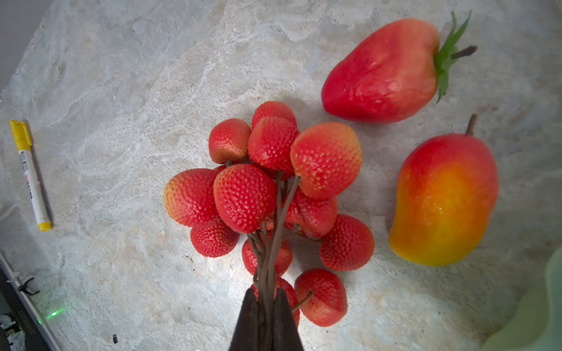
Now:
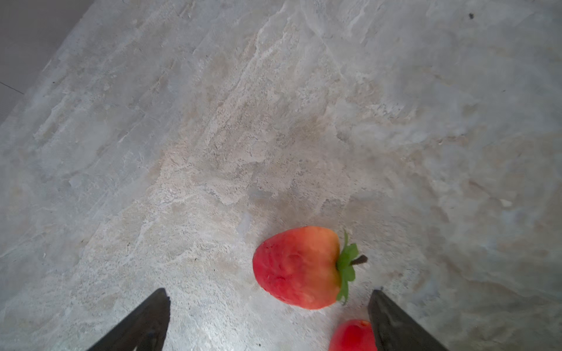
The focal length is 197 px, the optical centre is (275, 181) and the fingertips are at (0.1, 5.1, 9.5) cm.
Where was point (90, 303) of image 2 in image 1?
[157, 139]
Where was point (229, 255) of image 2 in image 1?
[294, 93]
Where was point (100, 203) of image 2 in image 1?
[164, 46]
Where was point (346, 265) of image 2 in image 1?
[447, 58]
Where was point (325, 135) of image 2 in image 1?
out of view
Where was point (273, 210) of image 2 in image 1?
[347, 44]
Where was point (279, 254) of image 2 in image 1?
[363, 52]
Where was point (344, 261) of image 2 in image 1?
[443, 56]
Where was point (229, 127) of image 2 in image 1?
out of view
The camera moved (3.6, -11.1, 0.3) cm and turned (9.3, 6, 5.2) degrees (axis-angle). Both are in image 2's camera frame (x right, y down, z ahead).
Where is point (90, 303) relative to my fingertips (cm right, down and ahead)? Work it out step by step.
Same point in image 1: (157, 139)
Lens distortion: small, but non-square pixels can throw off triangulation
Estimated depth ≈ 19.7 cm
Right of the camera ≈ -18.5 cm
Down from the camera ≈ 11.4 cm
From the fingertips = (right, down, depth) - fingertips = (-18.5, 11.4, 19.7) - (0.1, 5.1, 9.5) = (-18.6, 6.3, 10.2) cm
Between the fingers? no
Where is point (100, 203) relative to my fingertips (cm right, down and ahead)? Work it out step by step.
Same point in image 1: (164, 46)
Lens distortion: small, but non-square pixels can throw off triangulation
Estimated depth ≈ 21.5 cm
Right of the camera ≈ -19.0 cm
Down from the camera ≈ 2.2 cm
From the fingertips = (right, down, depth) - fingertips = (-19.0, 2.2, 21.5) - (0.1, 5.1, 9.5) = (-19.1, -2.9, 12.0) cm
Between the fingers? no
